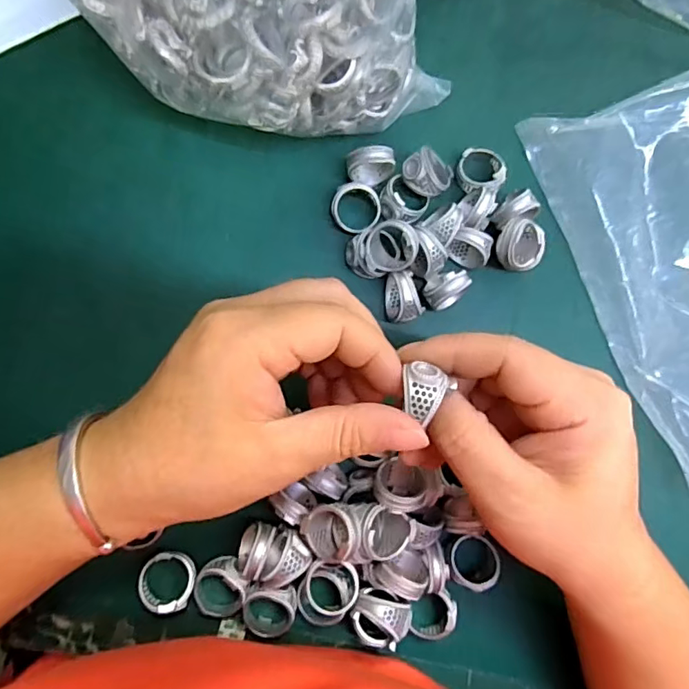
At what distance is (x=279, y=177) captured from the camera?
268 mm

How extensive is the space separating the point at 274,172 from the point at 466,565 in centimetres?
22.0

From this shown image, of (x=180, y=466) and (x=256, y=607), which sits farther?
(x=256, y=607)

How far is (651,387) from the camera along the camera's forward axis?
28.8 centimetres

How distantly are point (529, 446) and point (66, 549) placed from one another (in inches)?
6.49

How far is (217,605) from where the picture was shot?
9.88 inches

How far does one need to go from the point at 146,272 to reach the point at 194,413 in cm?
11.5

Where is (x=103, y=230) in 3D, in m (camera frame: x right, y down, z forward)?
(-0.116, -0.055, 0.256)

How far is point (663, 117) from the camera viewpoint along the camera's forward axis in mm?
269

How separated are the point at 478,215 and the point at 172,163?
0.155m

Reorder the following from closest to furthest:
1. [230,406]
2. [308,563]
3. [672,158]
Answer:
[230,406] → [308,563] → [672,158]

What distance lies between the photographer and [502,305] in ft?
0.941

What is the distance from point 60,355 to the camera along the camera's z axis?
0.811ft

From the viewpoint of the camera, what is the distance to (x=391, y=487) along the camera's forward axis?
0.834 ft

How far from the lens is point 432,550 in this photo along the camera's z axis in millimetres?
250

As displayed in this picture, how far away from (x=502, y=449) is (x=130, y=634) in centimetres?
19.2

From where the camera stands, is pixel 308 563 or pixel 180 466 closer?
pixel 180 466

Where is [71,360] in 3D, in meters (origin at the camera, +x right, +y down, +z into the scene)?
(-0.126, 0.007, 0.248)

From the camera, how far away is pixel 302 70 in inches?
8.02

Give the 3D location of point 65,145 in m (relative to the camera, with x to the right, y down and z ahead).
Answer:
(-0.135, -0.097, 0.256)

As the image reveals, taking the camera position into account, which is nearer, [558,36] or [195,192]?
[195,192]

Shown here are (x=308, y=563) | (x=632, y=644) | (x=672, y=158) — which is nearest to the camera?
(x=632, y=644)

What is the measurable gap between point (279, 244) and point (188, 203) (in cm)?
4.9
